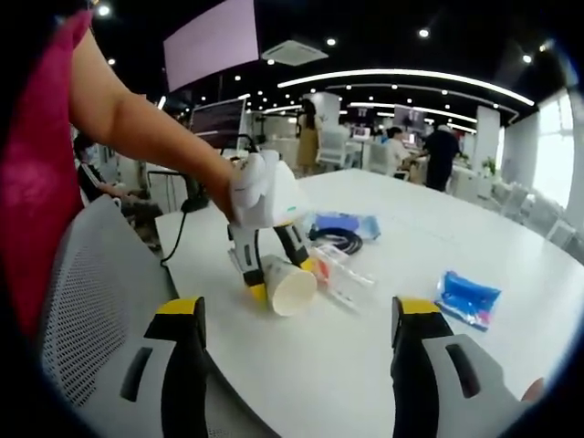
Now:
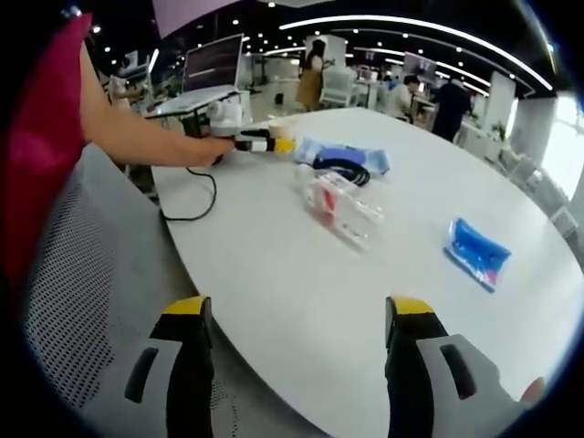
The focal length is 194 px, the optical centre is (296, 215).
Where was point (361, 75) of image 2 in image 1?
[355, 132]
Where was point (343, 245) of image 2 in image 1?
[338, 310]
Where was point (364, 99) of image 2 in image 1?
[358, 157]
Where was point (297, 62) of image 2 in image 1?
[294, 120]
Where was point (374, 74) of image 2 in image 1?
[367, 130]
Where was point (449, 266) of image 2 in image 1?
hidden
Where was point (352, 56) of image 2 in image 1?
[346, 112]
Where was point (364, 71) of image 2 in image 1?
[357, 128]
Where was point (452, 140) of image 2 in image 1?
[444, 188]
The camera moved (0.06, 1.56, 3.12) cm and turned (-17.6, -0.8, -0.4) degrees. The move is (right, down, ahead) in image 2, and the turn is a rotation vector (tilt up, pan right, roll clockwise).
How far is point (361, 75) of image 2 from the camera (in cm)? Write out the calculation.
In image 1: (355, 132)
Lens distortion: too large to triangulate
Estimated depth ≈ 268.6 cm
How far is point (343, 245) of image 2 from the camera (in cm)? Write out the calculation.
In image 1: (338, 310)
Lens distortion: too large to triangulate
Estimated depth ≈ 25.2 cm
